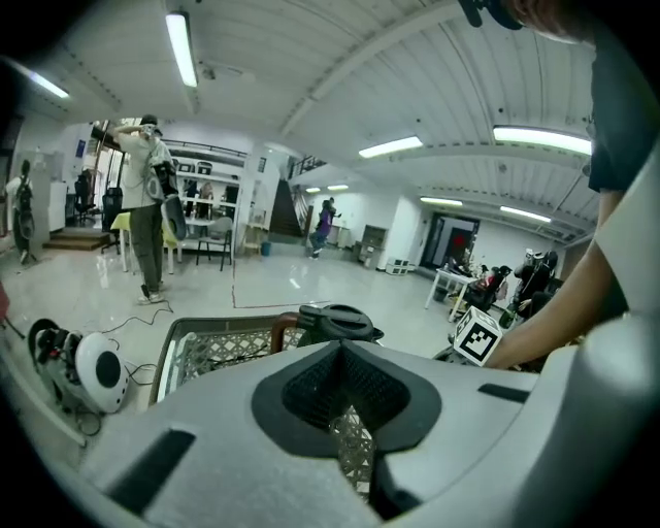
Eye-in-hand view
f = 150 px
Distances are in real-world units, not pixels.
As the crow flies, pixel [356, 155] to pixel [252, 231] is 3.0m.
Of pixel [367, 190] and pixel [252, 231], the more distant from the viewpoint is pixel [367, 190].
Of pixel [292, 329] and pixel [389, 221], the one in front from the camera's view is pixel [292, 329].
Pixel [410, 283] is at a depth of 4.2m.
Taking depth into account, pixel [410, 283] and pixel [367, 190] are 3.2m apart.
